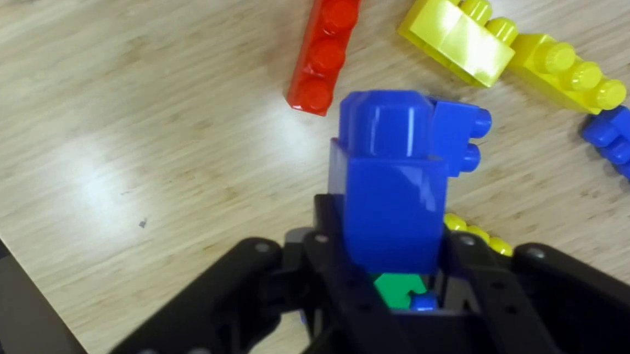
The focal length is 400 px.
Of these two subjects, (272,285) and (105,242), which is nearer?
(272,285)

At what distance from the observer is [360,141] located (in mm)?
132

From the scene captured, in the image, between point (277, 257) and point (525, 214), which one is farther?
point (525, 214)

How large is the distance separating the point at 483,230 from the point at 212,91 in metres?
0.323

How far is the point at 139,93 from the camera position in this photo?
34.9 cm

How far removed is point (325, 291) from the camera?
0.312 feet

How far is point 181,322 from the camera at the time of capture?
0.088 m

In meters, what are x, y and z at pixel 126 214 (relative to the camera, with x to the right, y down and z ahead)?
(-0.182, 0.036, 0.382)

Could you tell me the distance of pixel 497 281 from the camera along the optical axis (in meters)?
0.102

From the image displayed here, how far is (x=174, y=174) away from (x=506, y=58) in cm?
31.6

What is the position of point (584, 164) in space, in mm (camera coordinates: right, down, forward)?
(291, -13, 445)

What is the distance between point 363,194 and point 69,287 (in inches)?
15.34

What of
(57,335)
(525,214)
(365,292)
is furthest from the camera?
(57,335)

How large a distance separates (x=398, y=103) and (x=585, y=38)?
374 millimetres

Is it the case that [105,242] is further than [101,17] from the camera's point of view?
Yes

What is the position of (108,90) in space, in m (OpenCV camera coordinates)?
(-0.179, -0.075, 0.344)

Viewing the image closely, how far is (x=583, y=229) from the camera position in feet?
1.556

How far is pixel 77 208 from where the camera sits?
0.374 meters

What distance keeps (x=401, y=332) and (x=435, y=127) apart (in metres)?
0.280

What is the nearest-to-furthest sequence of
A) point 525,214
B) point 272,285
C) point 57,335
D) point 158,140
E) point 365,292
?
point 365,292, point 272,285, point 158,140, point 525,214, point 57,335

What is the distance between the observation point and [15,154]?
35.0 centimetres

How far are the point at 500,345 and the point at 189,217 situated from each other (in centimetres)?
35.2

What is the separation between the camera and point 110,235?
1.269 feet
